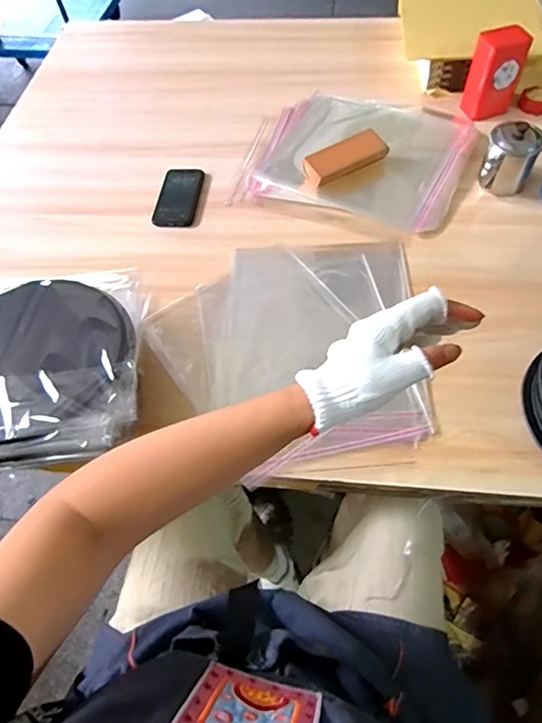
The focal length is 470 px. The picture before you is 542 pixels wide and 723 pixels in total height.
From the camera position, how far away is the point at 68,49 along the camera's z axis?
1.132 m

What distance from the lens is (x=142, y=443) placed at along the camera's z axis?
36.5 cm

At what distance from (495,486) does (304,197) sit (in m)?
0.589

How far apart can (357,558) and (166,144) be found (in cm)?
87.6

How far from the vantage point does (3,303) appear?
0.664 meters

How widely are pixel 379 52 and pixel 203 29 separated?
43.7 cm

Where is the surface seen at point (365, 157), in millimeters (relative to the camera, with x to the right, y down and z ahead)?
(177, -380, 869)

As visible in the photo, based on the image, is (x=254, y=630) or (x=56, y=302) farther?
(x=56, y=302)

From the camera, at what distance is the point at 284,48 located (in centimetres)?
111.7

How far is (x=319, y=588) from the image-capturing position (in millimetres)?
640

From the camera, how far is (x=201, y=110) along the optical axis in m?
1.049

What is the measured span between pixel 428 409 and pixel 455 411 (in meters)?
0.038

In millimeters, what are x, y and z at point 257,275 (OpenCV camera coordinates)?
(-23, -146, 797)

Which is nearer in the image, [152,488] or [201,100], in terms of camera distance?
[152,488]

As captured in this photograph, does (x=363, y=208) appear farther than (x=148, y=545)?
Yes

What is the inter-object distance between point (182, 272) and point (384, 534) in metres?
0.523

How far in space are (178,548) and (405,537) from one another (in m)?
0.308

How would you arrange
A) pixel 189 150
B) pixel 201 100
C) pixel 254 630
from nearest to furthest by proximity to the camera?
pixel 254 630
pixel 189 150
pixel 201 100

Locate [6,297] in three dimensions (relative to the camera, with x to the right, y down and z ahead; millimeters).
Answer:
(-371, -90, 671)

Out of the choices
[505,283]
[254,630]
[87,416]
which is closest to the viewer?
[254,630]

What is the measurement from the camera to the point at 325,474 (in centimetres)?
61.7

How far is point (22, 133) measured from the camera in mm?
1008

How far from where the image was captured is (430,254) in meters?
0.794
